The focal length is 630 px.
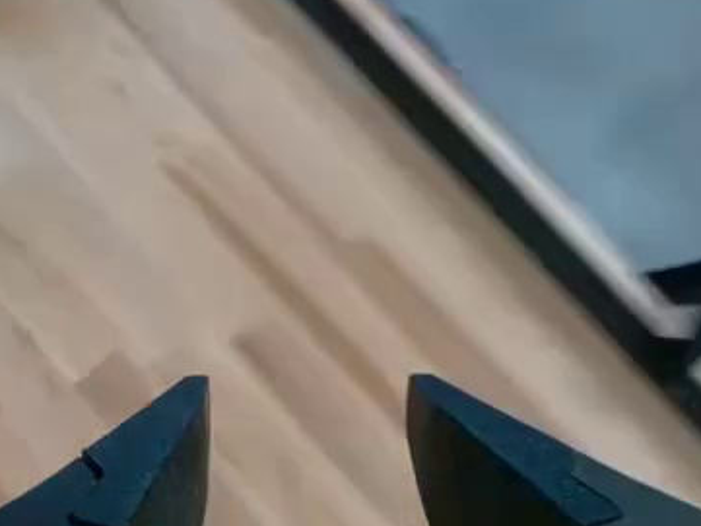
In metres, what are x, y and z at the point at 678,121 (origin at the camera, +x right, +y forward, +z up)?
(0.677, 1.442, 0.295)

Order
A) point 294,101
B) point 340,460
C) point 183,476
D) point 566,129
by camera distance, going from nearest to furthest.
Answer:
1. point 183,476
2. point 340,460
3. point 294,101
4. point 566,129

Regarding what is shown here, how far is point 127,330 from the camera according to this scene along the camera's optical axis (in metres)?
0.385

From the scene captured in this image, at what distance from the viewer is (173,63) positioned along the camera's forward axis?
0.418m

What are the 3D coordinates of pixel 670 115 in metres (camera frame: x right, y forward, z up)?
(0.662, 1.442, 0.307)

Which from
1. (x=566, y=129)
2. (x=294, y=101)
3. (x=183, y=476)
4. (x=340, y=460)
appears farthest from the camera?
(x=566, y=129)

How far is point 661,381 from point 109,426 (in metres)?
0.347

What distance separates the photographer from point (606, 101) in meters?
1.425

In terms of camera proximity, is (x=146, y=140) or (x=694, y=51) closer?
(x=146, y=140)

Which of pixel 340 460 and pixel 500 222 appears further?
pixel 500 222

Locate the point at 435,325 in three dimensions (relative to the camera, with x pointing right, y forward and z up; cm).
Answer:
(5.3, 41.5, -4.0)

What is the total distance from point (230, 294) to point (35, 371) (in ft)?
0.437

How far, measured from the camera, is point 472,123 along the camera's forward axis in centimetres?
43.0

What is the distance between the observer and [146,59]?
416 millimetres

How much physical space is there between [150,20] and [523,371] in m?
0.340

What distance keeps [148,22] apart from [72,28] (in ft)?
0.171

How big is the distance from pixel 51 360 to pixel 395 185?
250 millimetres

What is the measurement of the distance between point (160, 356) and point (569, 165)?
1.177 m

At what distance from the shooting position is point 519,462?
75 mm

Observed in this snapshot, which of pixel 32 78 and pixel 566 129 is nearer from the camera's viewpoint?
pixel 32 78

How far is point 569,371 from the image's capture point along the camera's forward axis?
1.387 feet

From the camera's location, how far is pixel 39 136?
397 mm

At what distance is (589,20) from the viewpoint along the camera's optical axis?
1.455 meters
